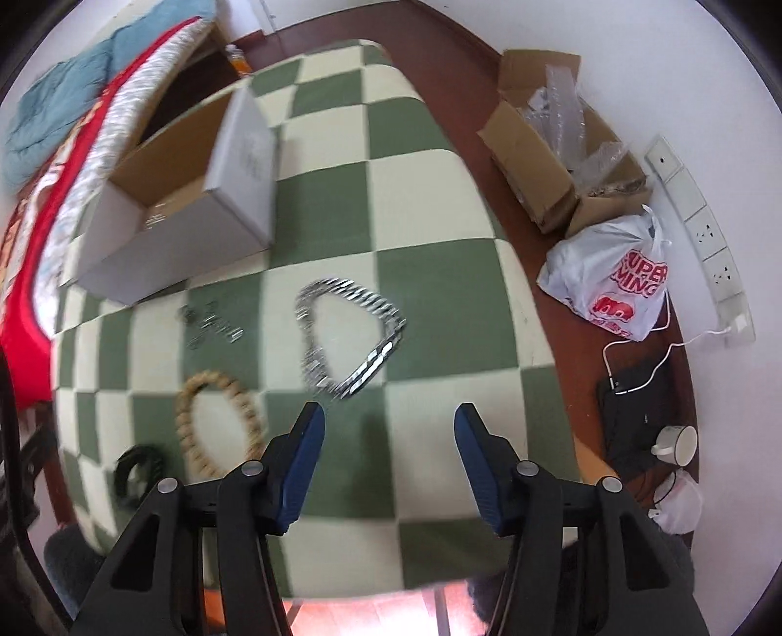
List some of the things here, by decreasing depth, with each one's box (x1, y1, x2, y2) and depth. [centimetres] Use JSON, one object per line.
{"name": "brown cardboard box", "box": [479, 50, 649, 233], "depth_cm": 49.5}
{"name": "white plastic bag", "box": [537, 206, 668, 341], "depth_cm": 43.5}
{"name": "white cardboard box", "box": [75, 87, 275, 305], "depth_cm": 18.1}
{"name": "silver chain bracelet", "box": [295, 277, 406, 399], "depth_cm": 17.1}
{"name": "wooden bead bracelet", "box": [175, 370, 265, 479], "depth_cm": 16.6}

